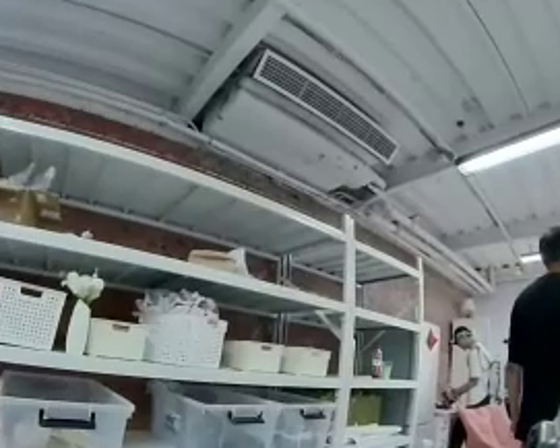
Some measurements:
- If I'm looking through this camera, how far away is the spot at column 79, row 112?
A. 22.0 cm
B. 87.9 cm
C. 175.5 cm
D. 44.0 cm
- C. 175.5 cm
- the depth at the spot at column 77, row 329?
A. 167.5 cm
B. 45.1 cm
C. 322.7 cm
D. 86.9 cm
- D. 86.9 cm
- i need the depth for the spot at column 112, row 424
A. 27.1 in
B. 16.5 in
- A. 27.1 in
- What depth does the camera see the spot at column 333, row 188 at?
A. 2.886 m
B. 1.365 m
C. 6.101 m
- A. 2.886 m
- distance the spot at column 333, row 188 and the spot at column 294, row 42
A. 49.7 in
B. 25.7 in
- A. 49.7 in
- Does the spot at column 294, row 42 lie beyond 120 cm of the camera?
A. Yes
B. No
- A. Yes
